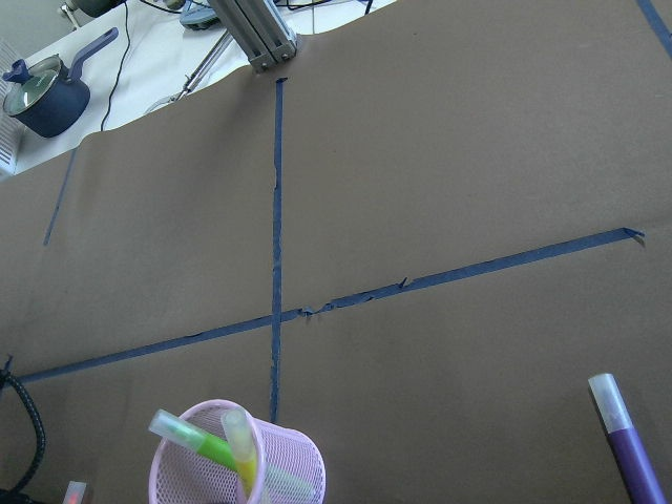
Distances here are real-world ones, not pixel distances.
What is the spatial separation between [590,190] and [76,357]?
0.568 m

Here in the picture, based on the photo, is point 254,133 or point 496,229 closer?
point 496,229

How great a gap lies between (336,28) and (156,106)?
1.568ft

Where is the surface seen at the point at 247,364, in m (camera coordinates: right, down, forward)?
(-0.085, 0.108, 0.458)

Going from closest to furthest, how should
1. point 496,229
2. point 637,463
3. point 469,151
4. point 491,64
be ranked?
point 637,463
point 496,229
point 469,151
point 491,64

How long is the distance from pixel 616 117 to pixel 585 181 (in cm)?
6.7

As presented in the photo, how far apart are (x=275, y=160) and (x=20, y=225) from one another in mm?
477

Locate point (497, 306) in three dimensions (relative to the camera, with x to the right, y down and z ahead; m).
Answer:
(0.126, 0.044, 0.381)

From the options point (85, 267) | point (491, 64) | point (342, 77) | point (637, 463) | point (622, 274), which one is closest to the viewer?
point (637, 463)

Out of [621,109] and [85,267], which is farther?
[85,267]

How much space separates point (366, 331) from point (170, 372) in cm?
21.7

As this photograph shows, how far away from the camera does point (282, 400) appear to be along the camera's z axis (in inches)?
16.71

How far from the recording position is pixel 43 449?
20.37 inches

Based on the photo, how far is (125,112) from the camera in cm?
100.6

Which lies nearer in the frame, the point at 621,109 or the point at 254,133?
the point at 621,109

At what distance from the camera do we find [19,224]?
2.533ft

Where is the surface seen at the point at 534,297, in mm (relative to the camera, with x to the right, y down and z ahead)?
(151, 36, 372)

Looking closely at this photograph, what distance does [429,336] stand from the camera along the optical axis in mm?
394

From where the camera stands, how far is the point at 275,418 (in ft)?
1.378

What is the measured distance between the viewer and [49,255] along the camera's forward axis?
693 mm

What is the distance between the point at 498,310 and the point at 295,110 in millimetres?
359

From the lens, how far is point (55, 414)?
1.770ft

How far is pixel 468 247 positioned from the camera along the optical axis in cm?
41.6
